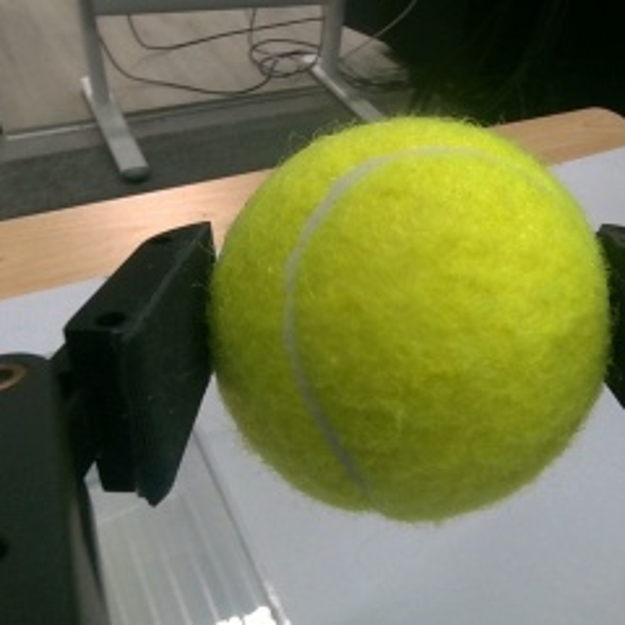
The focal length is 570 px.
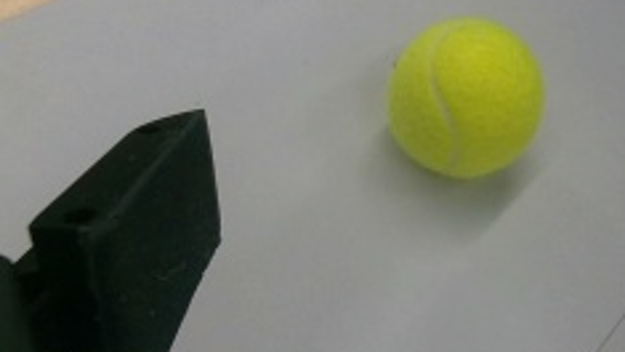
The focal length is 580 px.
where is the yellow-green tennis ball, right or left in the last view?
right
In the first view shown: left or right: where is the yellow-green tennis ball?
right
